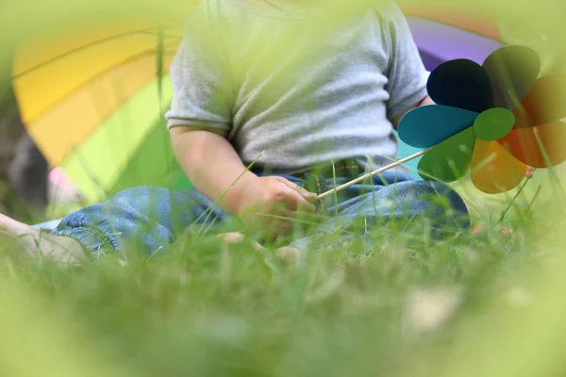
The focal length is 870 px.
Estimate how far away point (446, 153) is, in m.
0.91
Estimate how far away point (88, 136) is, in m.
1.19
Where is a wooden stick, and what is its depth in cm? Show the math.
Pixel: (373, 173)
Opposite edges: (316, 198), (431, 148)
Apparent size = √((431 − 316)² + (198 − 148)²) = 125 px
Physical size ≈ 13.3 cm
Depth = focal length × physical size / apparent size = 870 × 13.3 / 125 = 92.6 cm
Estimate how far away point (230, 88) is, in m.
1.10
